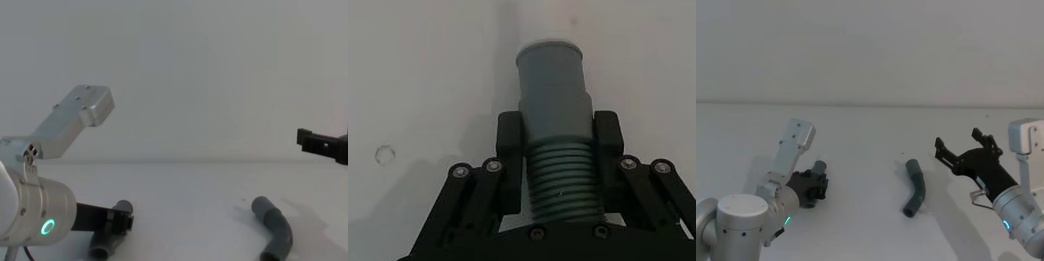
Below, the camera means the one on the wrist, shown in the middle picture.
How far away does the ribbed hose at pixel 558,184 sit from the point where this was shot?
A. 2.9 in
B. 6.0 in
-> B
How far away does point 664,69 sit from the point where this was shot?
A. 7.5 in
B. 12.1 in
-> A
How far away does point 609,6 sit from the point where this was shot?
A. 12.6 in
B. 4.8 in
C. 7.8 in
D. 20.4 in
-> C
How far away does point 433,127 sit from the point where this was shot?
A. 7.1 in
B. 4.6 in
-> A
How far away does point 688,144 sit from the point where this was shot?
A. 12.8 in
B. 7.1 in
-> B
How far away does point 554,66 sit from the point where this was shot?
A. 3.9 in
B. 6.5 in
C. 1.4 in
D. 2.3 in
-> B
